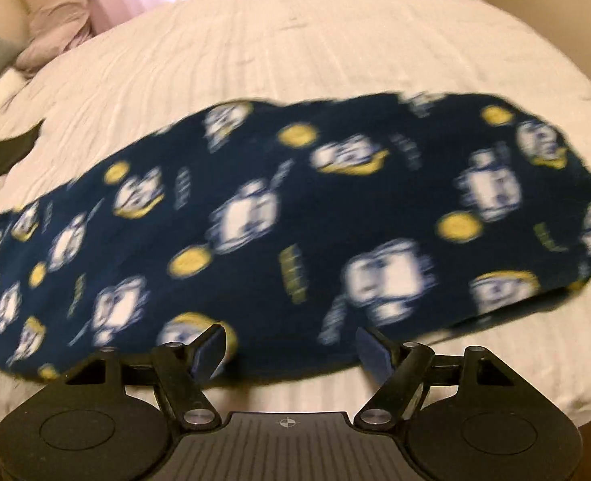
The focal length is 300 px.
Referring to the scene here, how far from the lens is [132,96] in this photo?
16.24 inches

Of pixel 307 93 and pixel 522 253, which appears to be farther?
pixel 307 93

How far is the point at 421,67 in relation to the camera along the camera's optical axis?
36.6cm

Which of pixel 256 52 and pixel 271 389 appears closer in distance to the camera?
pixel 271 389

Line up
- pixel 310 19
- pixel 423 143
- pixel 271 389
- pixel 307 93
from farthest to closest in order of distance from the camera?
pixel 310 19 → pixel 307 93 → pixel 423 143 → pixel 271 389

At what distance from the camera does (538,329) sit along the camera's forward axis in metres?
0.16

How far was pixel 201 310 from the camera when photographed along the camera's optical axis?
0.19 m

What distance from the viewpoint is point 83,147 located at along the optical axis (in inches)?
13.95

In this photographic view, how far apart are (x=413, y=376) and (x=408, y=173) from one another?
0.596 feet

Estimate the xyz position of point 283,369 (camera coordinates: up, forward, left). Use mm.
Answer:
(-76, 168, 7)

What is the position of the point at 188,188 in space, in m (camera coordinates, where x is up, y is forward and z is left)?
(0.045, 0.247, 0.091)

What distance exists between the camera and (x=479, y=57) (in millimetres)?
390

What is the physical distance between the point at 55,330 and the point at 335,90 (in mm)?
394

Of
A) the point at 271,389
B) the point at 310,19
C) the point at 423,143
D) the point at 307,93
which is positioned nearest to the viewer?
the point at 271,389

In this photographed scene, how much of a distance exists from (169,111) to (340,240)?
30.9 cm

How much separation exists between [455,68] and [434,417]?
0.49 meters

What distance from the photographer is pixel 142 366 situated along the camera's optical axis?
0.08m

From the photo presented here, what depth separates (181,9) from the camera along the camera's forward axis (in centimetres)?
76.4

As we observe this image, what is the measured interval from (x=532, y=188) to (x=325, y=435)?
0.849 ft

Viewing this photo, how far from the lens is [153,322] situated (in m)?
0.18

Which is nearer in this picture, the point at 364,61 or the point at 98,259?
the point at 98,259

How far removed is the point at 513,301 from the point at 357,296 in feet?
0.36

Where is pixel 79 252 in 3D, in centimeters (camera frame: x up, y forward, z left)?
(-0.8, 23.1, 20.2)
